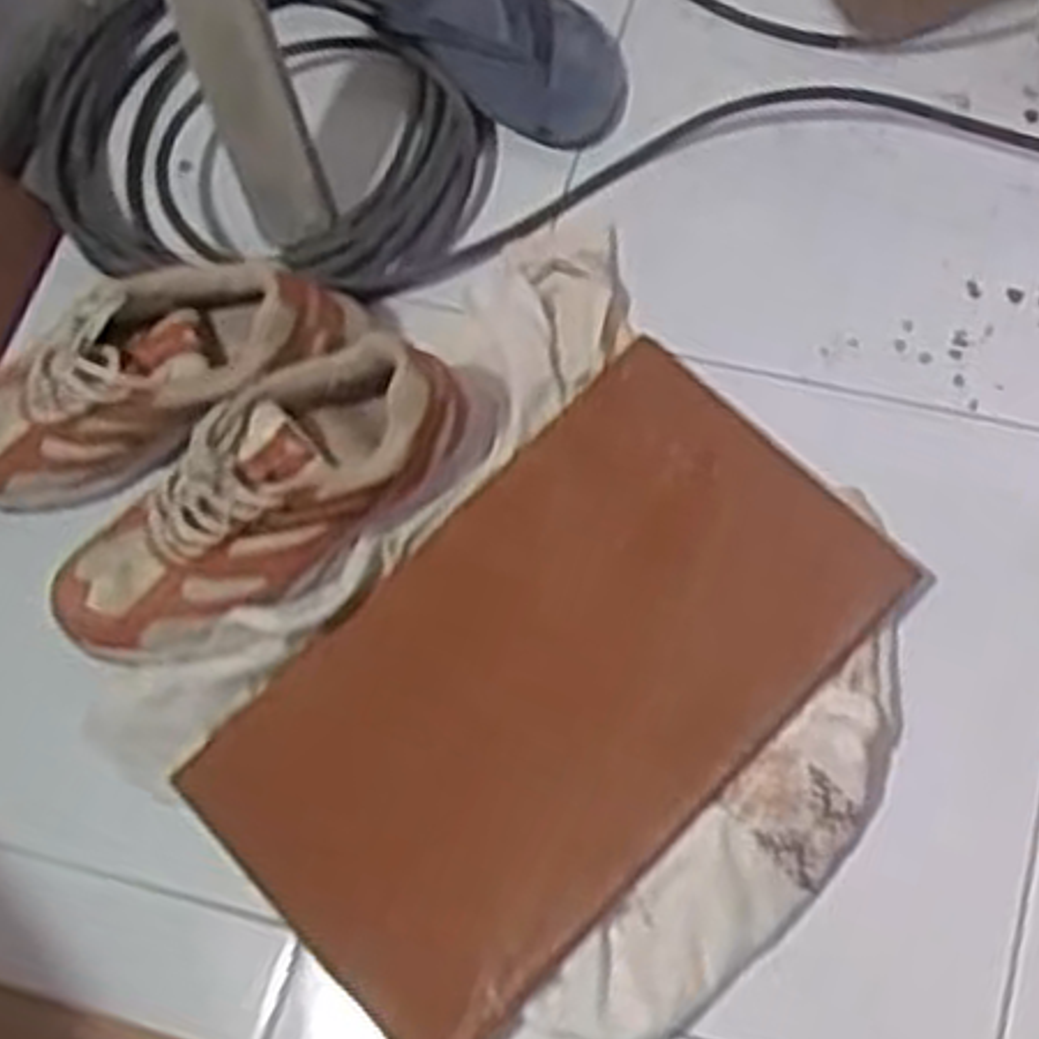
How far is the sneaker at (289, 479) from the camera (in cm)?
99.9
